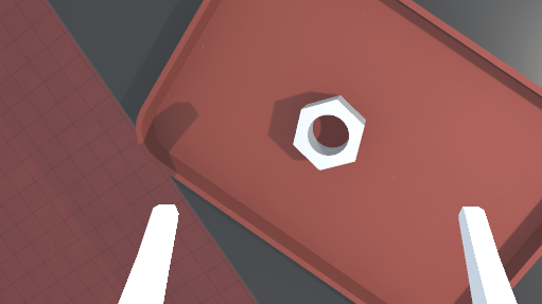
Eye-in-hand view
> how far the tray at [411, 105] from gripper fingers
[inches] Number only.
5.0
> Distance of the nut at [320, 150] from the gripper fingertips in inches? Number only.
4.4
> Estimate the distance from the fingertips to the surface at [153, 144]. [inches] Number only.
6.2
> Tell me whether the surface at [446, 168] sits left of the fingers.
Nope.
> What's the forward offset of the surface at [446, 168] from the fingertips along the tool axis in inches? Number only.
2.8
